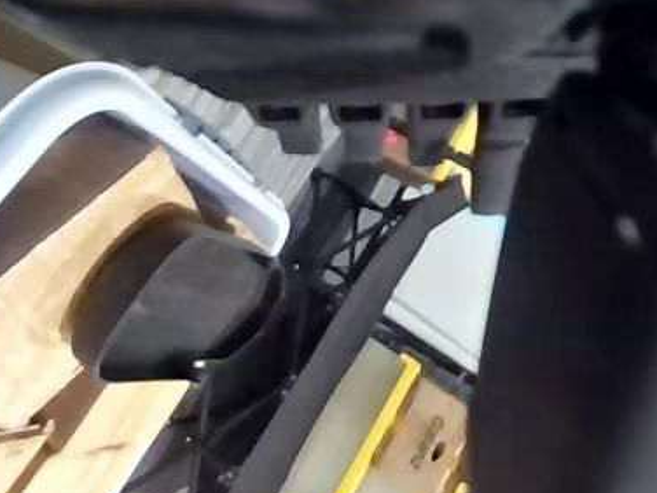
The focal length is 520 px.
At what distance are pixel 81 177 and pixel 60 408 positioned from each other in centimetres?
25.2

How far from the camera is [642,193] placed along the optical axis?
0.043m

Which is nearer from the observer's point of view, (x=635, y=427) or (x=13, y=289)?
(x=635, y=427)

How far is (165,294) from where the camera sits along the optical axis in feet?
1.510

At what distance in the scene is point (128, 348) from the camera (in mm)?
461

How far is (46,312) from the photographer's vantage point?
1.375 feet

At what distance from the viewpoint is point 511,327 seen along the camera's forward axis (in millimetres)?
62

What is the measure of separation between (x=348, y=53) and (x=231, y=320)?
562 millimetres

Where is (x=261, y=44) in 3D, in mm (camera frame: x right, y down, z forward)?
(-7, -21, 54)

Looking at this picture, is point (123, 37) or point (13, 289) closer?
point (123, 37)

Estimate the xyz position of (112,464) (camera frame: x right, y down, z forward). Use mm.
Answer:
(-235, 238, 630)

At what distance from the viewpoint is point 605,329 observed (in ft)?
0.156

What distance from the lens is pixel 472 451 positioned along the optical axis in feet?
0.239

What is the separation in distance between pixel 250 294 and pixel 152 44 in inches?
22.03

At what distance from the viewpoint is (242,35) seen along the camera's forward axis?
0.173 feet

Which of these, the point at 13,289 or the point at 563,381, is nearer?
the point at 563,381

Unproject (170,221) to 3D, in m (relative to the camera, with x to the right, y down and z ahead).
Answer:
(-0.133, -0.022, 0.462)

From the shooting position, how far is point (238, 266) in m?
0.552

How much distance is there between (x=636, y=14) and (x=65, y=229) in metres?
0.409

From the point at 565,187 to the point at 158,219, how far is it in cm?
44.5

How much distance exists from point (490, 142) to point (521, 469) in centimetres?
7.6
